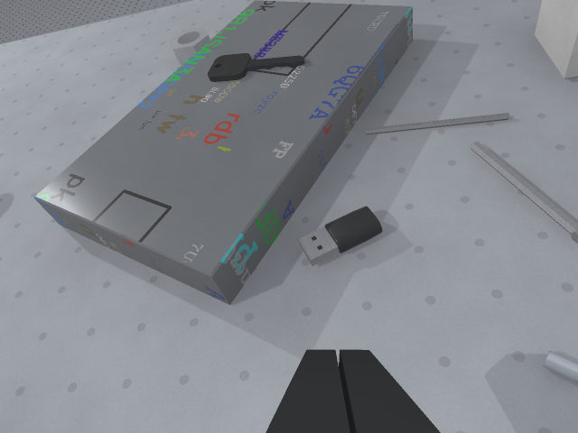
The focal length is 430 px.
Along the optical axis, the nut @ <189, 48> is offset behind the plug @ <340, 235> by 0.12 m.
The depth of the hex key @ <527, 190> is 0.17 m.
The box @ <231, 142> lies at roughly 0.20 m from the camera.
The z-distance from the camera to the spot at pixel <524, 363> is 0.13 m.
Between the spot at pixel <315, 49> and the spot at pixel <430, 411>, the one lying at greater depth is the spot at pixel <315, 49>.
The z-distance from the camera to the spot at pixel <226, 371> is 0.15 m.
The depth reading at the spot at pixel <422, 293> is 0.15 m.
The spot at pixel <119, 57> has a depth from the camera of 0.33 m.
